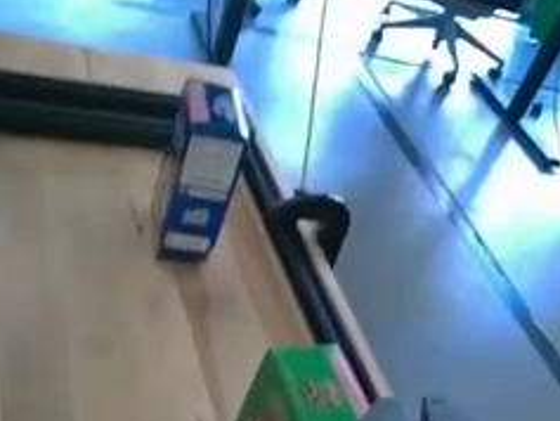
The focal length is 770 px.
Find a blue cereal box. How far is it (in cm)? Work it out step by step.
Pixel: (209, 140)
Edge pixels: (177, 260), (224, 86)
Apparent size = sqrt((224 - 177)**2 + (260 - 86)**2) = 180 px
True size ~ 14.1 cm
Depth = focal length * true size / apparent size = 770 * 14.1 / 180 = 60.3 cm
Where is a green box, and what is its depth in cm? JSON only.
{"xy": [303, 400], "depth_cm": 37.8}
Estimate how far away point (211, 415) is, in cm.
51.1
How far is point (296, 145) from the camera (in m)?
2.781
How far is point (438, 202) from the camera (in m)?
2.837
